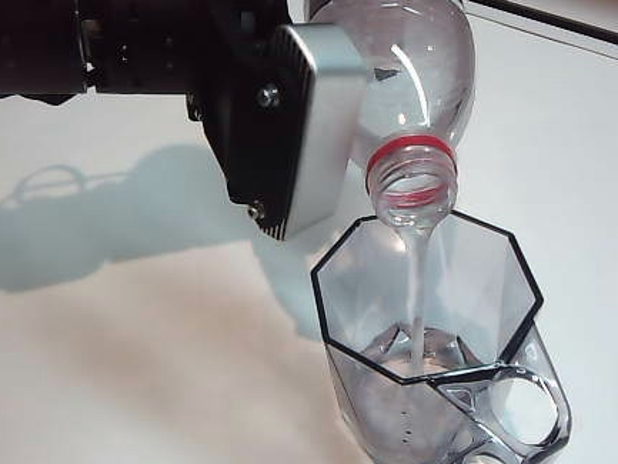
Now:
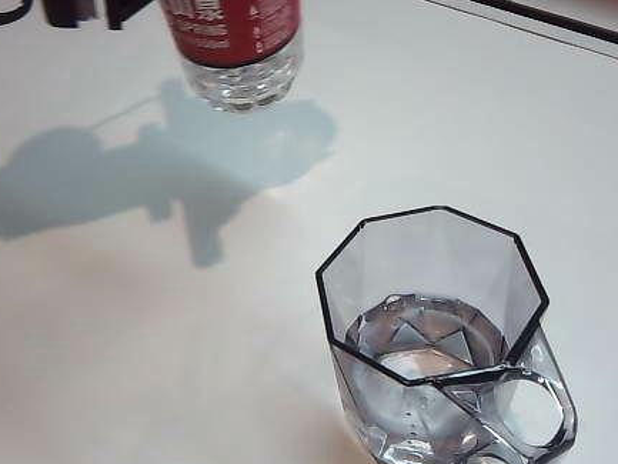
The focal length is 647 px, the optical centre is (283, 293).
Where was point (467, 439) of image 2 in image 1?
[462, 437]
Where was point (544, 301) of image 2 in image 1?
[538, 300]
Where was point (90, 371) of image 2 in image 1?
[90, 372]
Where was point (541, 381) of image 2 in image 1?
[536, 380]
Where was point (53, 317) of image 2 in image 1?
[54, 319]
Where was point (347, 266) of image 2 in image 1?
[343, 268]
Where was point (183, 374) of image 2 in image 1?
[182, 375]
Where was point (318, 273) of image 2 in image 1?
[313, 272]
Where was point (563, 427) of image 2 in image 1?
[557, 425]
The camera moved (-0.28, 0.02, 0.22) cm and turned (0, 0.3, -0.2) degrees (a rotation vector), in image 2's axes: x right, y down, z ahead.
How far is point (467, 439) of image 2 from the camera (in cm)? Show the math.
Match in image 1: (462, 437)
Lens distortion: small
With the camera's turn undone = (462, 437) rotated by (0, -0.3, 0.2) degrees = (458, 437)
Disparity in x = 458 − 467 = -9 px, too small to triangulate
Depth by eye ≈ 25.2 cm
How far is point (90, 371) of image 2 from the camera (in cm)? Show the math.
Match in image 1: (90, 372)
Lens distortion: small
With the camera's turn undone = (90, 372) rotated by (0, -0.3, 0.2) degrees = (86, 371)
Disparity in x = 86 − 90 = -4 px, too small to triangulate
Depth by eye ≈ 35.4 cm
